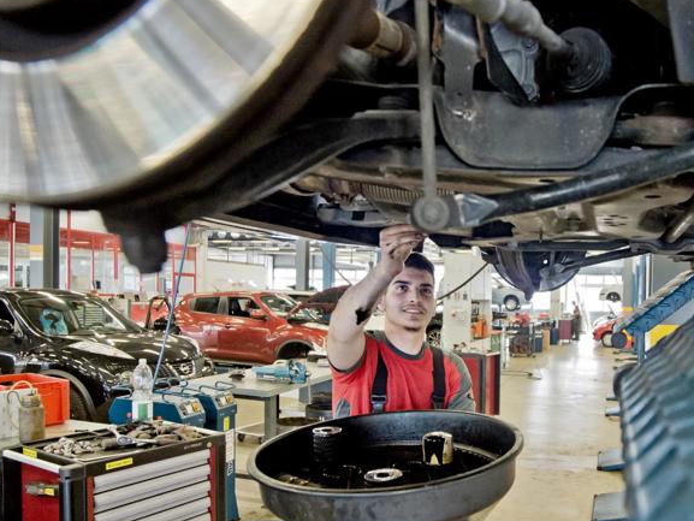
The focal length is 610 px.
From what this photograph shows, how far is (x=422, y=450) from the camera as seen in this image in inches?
50.5

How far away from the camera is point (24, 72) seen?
0.60 metres

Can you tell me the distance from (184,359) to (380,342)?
3.49m

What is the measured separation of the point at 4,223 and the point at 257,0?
45.3ft

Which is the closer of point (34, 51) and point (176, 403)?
point (34, 51)

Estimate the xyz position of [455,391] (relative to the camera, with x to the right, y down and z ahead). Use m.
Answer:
(0.39, 0.47, 2.15)

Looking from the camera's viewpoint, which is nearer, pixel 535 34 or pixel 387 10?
pixel 535 34

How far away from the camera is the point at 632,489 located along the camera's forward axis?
42cm

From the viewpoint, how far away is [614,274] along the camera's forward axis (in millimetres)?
21235

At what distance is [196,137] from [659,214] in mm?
1326

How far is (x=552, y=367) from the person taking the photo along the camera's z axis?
9381 mm

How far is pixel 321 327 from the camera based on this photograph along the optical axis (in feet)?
24.7

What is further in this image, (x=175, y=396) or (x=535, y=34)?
(x=175, y=396)

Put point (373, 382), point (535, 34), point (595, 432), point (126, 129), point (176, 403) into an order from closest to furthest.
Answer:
point (126, 129), point (535, 34), point (373, 382), point (176, 403), point (595, 432)

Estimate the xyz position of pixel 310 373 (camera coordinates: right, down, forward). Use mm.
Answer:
(-227, 780, 4291)

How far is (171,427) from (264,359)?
4.97 m

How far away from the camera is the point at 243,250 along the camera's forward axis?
24473 mm

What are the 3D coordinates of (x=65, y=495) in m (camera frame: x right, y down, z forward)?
(-0.88, 0.75, 2.13)

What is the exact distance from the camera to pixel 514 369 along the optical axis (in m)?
9.08

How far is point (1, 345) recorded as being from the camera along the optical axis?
17.0 ft

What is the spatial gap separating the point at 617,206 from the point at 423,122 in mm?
664

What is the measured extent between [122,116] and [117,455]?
1.99 metres

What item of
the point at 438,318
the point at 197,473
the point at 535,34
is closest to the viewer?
the point at 535,34
